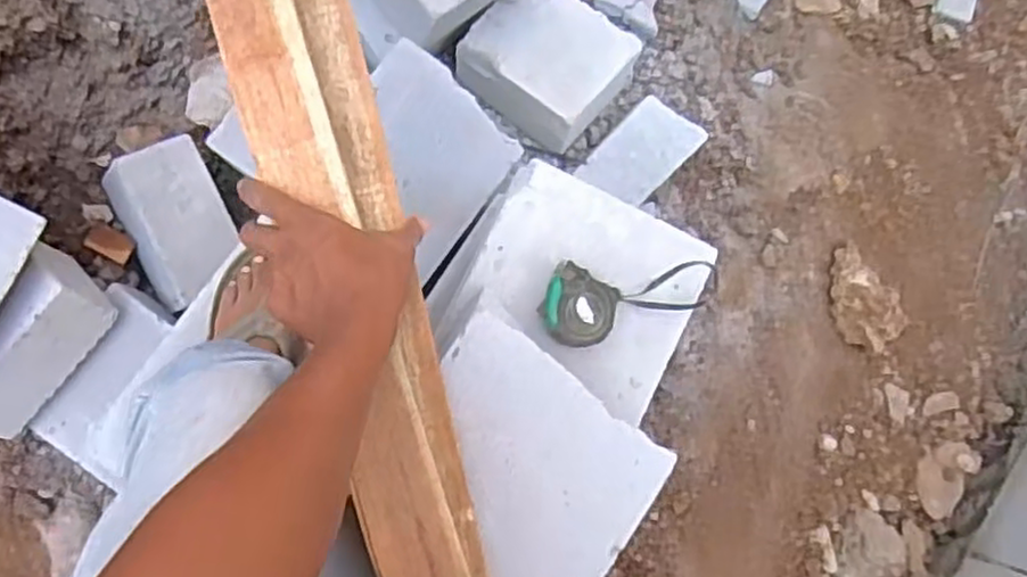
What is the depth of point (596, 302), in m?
0.696
